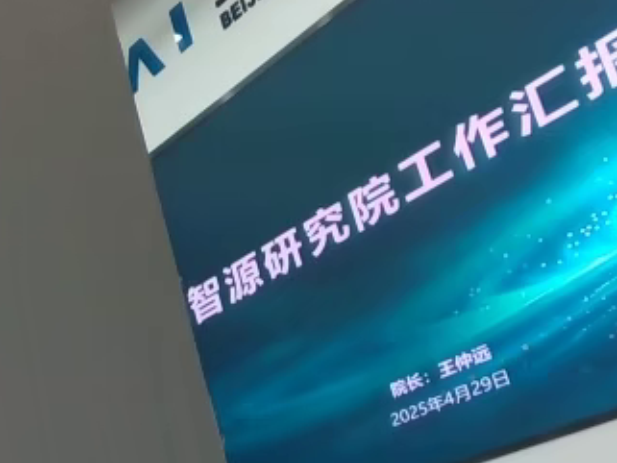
1. How far is pixel (x=616, y=62) from me, looking through this camera (feet)?
16.1 ft
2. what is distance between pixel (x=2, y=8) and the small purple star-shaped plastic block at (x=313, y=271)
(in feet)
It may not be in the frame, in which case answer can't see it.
can't see it
3. Please estimate how far the lit screen at (x=518, y=173) lies from pixel (x=385, y=404). (in feet)
It may not be in the frame, in which case answer can't see it.
4.4 ft
